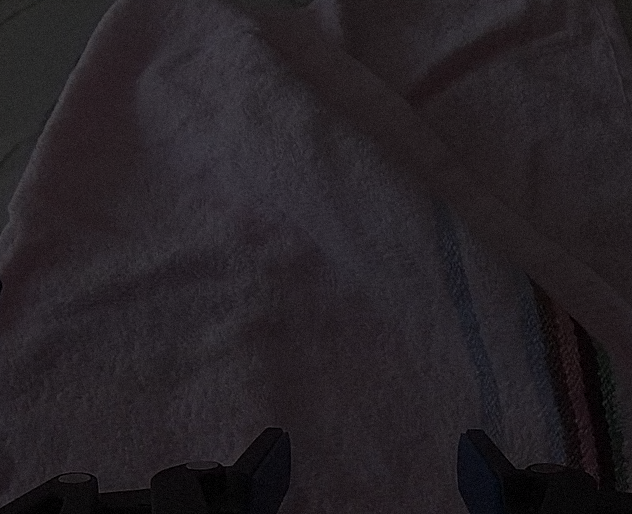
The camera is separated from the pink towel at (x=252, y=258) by 24.5 cm.
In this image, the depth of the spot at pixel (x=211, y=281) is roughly 24.3 cm.
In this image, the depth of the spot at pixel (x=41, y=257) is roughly 26.3 cm.
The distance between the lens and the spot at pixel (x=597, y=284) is 19.8 cm.
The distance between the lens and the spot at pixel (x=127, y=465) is 20.6 cm.
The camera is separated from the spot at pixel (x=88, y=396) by 22.7 cm.
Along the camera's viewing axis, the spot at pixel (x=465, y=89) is 27.8 cm out.
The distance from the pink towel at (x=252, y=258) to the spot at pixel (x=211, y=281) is 2.0 cm.
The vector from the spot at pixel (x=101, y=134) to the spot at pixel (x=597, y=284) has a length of 25.7 cm.
